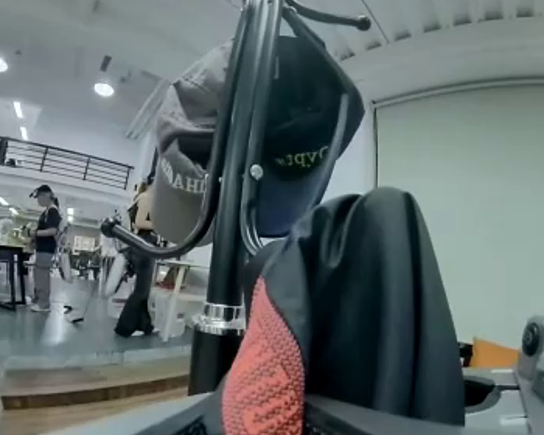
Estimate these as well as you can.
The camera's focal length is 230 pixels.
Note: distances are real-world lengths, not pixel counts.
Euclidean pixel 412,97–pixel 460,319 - 1.7m
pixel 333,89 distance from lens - 0.2m
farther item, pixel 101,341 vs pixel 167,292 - Pixel 167,292
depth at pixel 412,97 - 1.8m
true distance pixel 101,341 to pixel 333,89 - 2.3m
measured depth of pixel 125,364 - 1.3m
